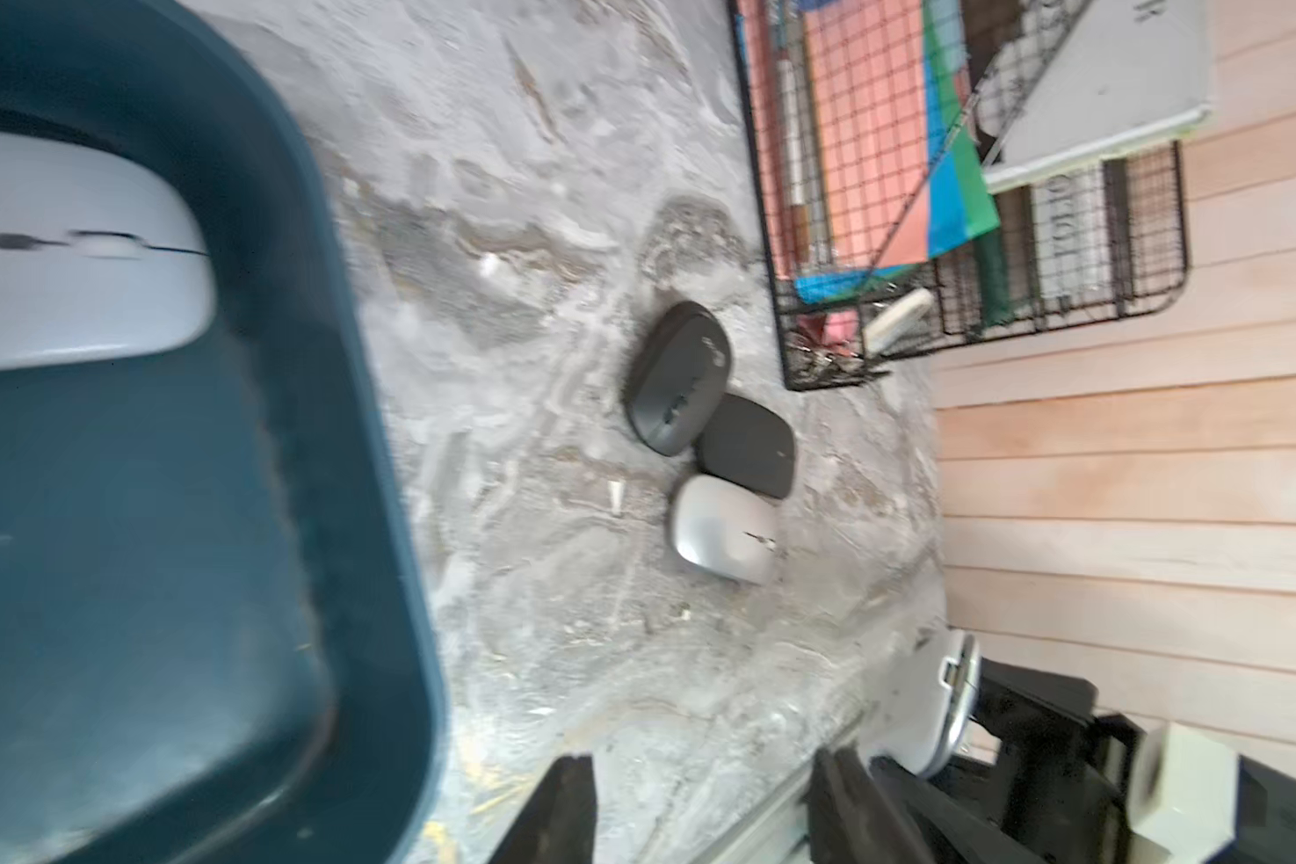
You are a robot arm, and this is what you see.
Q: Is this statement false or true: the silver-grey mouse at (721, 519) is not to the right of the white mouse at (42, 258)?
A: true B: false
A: B
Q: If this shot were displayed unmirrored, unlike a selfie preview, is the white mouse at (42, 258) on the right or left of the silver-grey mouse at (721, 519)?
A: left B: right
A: A
